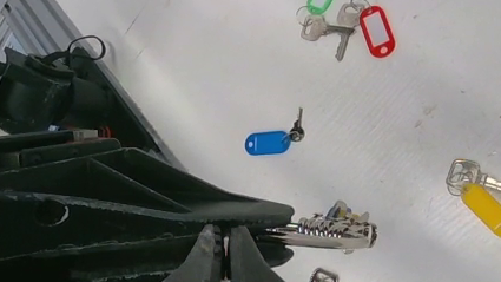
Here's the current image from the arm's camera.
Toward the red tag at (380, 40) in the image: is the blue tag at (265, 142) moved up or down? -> up
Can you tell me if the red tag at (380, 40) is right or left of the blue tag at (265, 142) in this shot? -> right
